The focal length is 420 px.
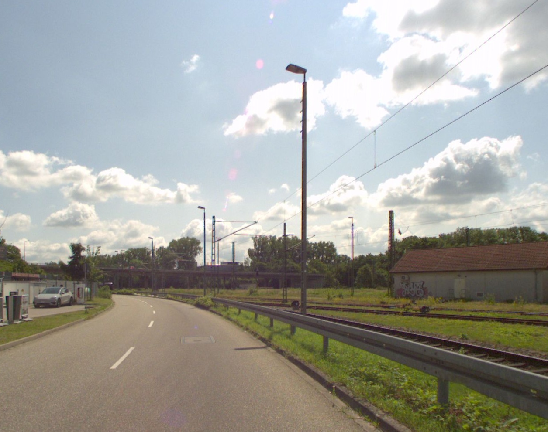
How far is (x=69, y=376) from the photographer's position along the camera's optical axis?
668cm

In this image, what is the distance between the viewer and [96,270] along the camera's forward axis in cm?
4235

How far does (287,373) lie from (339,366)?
994 millimetres

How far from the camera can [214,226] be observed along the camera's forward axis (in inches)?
1413

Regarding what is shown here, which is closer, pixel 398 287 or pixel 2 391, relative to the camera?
pixel 2 391

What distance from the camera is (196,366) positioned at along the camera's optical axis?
7.69 m

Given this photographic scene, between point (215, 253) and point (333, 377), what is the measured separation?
2975 centimetres

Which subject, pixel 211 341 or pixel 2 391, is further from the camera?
pixel 211 341

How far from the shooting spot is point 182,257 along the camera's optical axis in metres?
66.2

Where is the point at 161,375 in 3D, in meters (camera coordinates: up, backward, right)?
(-2.68, -6.73, -1.93)

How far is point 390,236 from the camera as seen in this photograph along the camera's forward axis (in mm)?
63556

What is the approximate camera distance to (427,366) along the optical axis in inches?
187

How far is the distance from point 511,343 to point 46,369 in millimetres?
12088

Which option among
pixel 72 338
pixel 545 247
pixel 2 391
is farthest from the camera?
pixel 545 247

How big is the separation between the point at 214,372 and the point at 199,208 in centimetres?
3970

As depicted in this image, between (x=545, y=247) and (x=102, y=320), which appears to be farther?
(x=545, y=247)

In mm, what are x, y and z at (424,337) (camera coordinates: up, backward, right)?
(-3928, -14225, 4734)

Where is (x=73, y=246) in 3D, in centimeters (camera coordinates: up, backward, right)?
(-258, -3740, -1893)

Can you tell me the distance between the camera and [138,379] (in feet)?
21.3

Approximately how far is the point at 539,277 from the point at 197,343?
4562 centimetres

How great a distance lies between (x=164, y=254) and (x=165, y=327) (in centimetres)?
5060

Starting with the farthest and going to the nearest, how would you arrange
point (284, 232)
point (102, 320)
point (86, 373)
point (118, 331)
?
1. point (284, 232)
2. point (102, 320)
3. point (118, 331)
4. point (86, 373)

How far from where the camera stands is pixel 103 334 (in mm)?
13569
